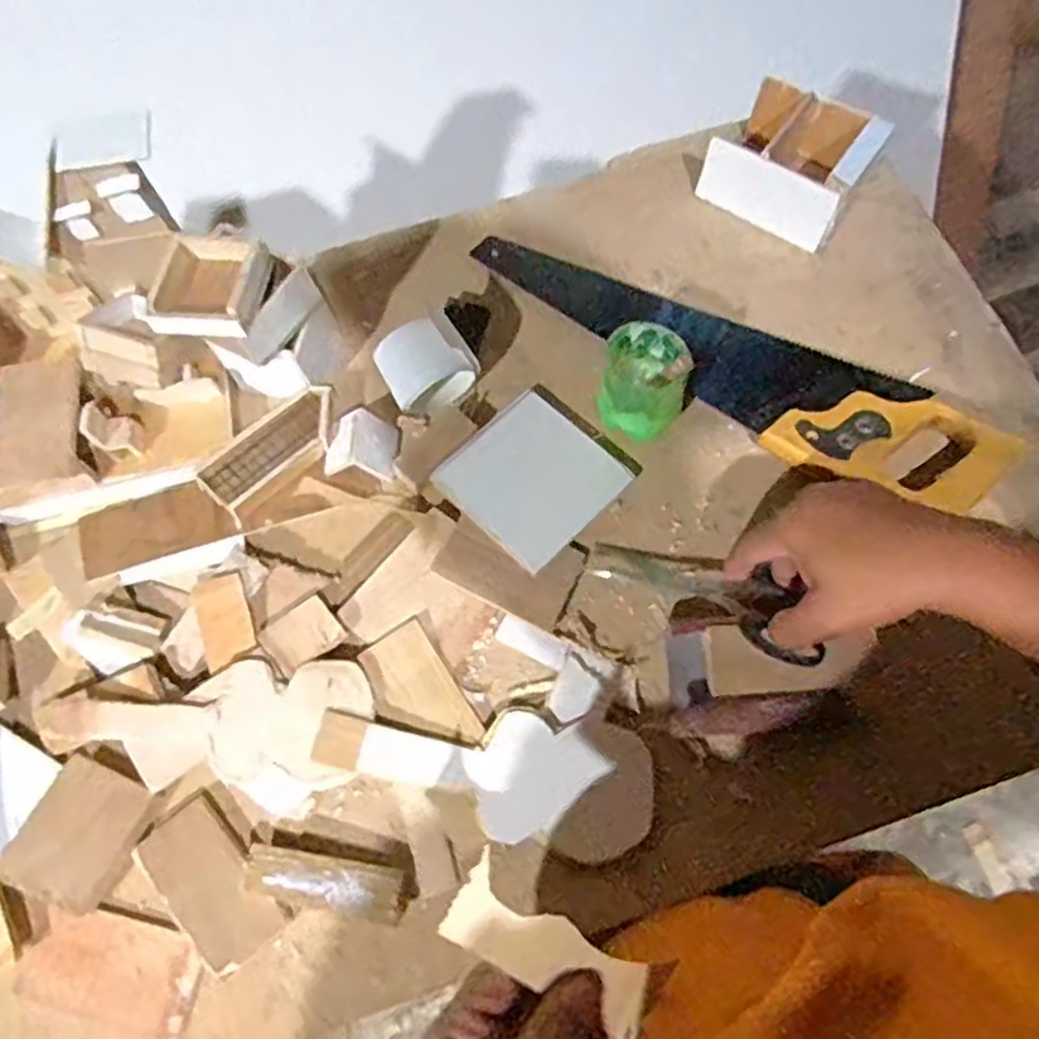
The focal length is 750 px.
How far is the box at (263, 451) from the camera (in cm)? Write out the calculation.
Edges: (211, 497), (330, 391)
True size across the line of sight ≈ 11.2 cm
Size in the image = √((330 - 211)² + (497 - 391)²) = 159 px
Depth = focal length × true size / size in the image = 750 × 11.2 / 159 = 52.8 cm
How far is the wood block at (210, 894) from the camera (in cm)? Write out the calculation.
Edges: (165, 819), (255, 952)
True size across the line of sight ≈ 9.3 cm
Size in the image = √((255 - 165)² + (952 - 819)²) = 161 px
Depth = focal length × true size / size in the image = 750 × 9.3 / 161 = 43.3 cm
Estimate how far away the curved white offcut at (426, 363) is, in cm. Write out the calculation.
Edges: (407, 322), (452, 405)
True size across the line of sight ≈ 6.8 cm
Size in the image = √((452 - 407)² + (405 - 322)²) = 94 px
Depth = focal length × true size / size in the image = 750 × 6.8 / 94 = 54.3 cm
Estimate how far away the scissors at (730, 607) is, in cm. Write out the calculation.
Edges: (596, 543), (825, 650)
True size across the line of sight ≈ 16.2 cm
Size in the image = √((825 - 596)² + (650 - 543)²) = 253 px
Depth = focal length × true size / size in the image = 750 × 16.2 / 253 = 48.0 cm
